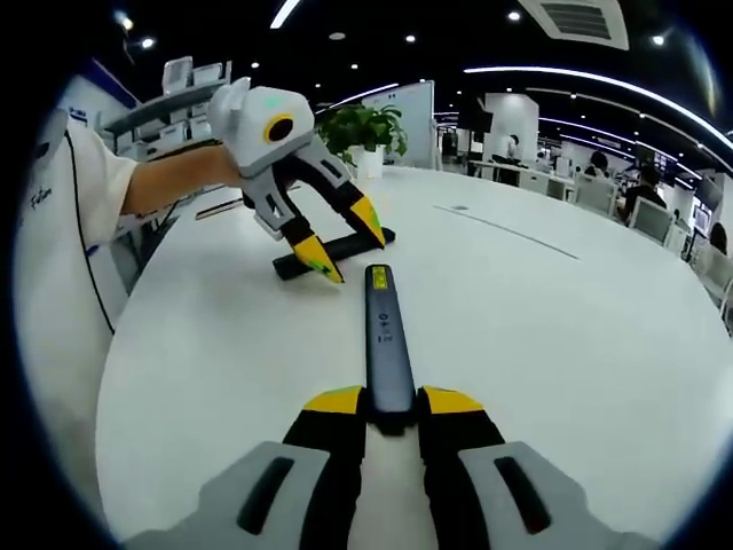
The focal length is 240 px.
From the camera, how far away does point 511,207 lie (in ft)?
1.65

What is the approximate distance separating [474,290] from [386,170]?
1062mm

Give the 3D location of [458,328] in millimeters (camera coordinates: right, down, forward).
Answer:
(52, 35, 170)

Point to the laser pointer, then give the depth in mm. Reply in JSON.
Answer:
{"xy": [385, 332], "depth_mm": 149}

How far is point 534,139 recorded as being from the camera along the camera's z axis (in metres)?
4.25

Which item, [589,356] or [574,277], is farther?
[574,277]

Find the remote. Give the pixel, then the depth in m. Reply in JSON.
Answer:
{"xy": [338, 250], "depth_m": 0.258}

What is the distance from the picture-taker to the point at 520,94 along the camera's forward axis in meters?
3.62

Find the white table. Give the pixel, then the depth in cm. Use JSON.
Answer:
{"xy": [550, 344], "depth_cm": 14.8}

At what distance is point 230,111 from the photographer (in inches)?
4.67

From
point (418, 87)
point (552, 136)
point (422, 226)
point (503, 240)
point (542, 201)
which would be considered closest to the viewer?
point (503, 240)

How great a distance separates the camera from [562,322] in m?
0.17

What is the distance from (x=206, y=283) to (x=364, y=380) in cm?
22.3

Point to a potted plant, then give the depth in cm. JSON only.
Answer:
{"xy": [364, 132], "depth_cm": 68.4}

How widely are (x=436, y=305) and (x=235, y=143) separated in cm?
21.2

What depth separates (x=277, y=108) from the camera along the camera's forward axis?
0.429ft

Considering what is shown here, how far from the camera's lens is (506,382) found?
0.412ft

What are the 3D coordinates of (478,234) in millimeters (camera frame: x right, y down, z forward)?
(134, -69, 337)

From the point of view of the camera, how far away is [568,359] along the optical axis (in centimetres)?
13.3

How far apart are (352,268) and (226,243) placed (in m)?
0.25

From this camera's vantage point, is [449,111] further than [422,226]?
Yes
